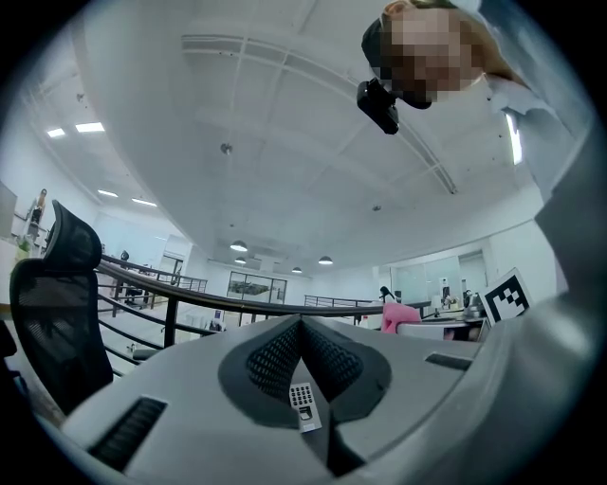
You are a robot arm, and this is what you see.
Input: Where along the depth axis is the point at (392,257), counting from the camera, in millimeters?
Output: 4006 mm
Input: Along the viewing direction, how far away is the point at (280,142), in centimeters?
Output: 234.5 cm
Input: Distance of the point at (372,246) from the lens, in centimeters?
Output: 466.5 cm
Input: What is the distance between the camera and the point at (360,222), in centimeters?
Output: 457.3 cm
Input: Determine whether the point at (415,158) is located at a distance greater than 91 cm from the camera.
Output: yes
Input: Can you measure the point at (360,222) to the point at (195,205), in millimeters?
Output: 4946 mm
